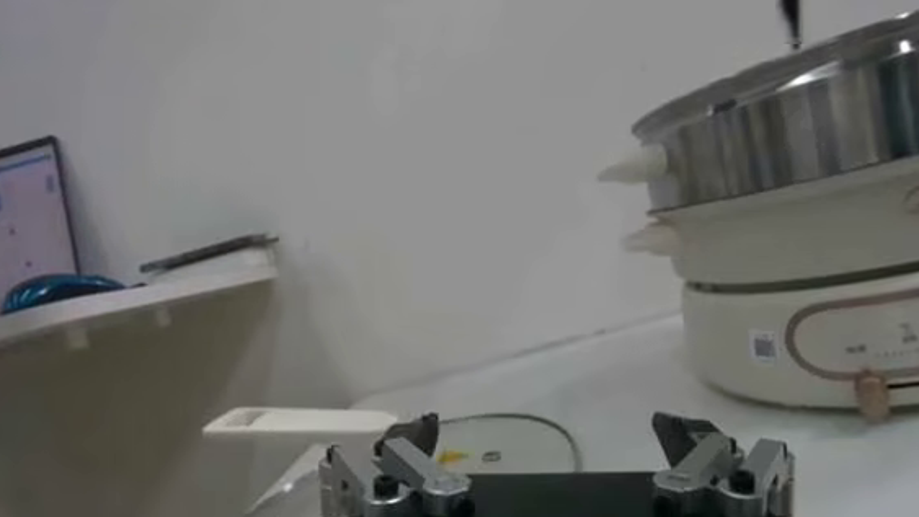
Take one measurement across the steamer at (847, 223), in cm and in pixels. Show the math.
True size ≈ 21.3 cm
Edges: (809, 48), (888, 410)
Apparent size = √((888 − 809)² + (410 − 48)²) = 371 px
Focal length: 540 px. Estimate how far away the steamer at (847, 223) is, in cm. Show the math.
Distance = focal length × true size / apparent size = 540 × 21.3 / 371 = 31.0 cm
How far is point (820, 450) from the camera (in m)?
0.32
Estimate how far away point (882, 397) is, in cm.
30.7
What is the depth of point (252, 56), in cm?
74.1
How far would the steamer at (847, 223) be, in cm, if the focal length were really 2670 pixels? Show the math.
Distance = focal length × true size / apparent size = 2670 × 21.3 / 371 = 153.3 cm
